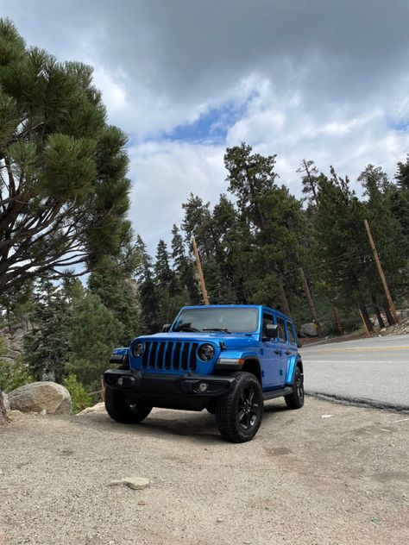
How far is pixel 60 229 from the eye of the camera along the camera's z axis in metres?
7.36

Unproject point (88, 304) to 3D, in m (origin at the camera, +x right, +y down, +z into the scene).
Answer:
(-8.60, 2.40, 32.16)

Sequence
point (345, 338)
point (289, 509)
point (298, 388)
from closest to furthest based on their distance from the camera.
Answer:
point (289, 509), point (298, 388), point (345, 338)

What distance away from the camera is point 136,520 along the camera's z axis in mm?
2826

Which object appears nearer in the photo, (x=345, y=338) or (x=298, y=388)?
(x=298, y=388)

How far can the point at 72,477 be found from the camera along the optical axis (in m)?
3.60

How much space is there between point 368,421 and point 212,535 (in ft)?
14.3

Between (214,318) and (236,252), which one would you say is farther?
(236,252)

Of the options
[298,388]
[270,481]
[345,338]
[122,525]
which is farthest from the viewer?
[345,338]

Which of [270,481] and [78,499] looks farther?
[270,481]

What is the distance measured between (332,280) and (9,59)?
3231 centimetres

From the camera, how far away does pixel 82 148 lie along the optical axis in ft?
18.1

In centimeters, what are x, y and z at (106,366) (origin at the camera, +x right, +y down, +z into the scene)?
(-711, 686, 3150)

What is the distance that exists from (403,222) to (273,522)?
61.7 m

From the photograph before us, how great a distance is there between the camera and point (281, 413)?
7.86 meters

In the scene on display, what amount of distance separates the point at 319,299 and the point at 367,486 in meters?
54.4

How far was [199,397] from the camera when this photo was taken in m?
5.32

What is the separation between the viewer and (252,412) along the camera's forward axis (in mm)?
5863

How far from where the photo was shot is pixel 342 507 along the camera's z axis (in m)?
3.42

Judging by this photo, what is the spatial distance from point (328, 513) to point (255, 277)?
4210cm

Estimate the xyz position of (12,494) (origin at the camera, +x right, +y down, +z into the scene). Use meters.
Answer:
(-1.37, 1.59, 3.10)

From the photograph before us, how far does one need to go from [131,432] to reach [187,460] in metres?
1.57

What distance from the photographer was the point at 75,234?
7180 mm
